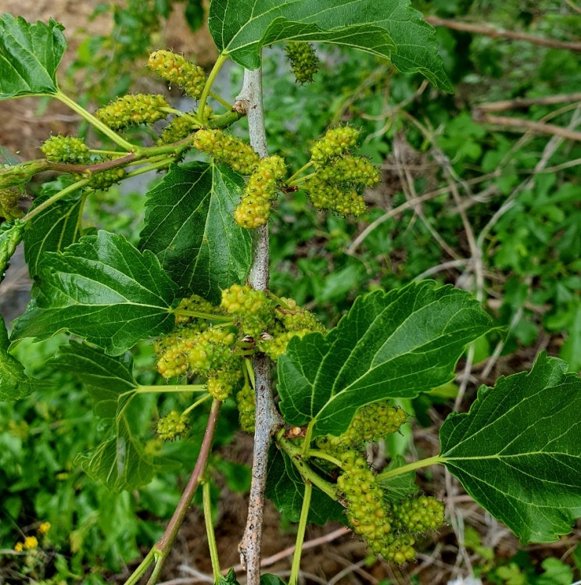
The vector from the unripe mulberry seen at <133, 111> to the spot at <29, 71> has a length of 4.4 cm.
The 3D distance between the spot at <174, 362> and the cluster of green mulberries seen at <383, 513> comes to 7.2 cm.
The unripe mulberry seen at <133, 111> is at a depth of 24.2 cm.
The photo places the cluster of green mulberries seen at <383, 513> at a depth of 21.6 cm.
The estimated depth of the green leaf seen at <378, 354> from the camera is 22.0 cm.
